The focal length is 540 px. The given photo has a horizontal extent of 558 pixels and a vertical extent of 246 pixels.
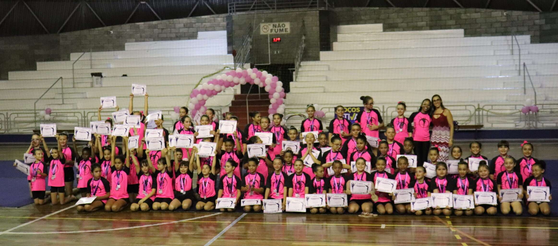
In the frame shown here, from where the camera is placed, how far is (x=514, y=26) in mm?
19656

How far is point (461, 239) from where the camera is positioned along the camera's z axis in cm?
666

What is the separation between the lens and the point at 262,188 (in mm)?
8594

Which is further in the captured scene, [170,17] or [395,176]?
[170,17]

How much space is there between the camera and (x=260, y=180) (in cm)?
863

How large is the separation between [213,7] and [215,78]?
7.37 metres

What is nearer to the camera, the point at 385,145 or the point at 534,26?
the point at 385,145

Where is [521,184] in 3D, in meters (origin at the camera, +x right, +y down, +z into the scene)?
(3.66, 0.93, 8.23)

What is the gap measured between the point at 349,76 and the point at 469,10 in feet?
18.0

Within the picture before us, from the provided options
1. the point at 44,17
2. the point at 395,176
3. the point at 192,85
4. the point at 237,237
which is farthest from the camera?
the point at 44,17

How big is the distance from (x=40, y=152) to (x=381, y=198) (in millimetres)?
5699

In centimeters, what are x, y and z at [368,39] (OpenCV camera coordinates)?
(323, -302, 1972)

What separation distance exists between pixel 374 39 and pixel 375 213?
493 inches

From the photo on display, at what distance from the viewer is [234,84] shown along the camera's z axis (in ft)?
52.4

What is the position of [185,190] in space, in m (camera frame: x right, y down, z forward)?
(-1.51, 1.08, 8.79)

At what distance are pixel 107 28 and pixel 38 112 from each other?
494 cm

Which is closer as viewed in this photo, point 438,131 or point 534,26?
point 438,131

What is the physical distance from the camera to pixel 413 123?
10359 mm

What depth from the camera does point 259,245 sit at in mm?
6551

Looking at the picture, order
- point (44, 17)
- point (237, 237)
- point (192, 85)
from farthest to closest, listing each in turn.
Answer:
1. point (44, 17)
2. point (192, 85)
3. point (237, 237)

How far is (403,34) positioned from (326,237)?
14.2 metres

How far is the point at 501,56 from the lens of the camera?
59.7 ft

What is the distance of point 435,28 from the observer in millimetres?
20312
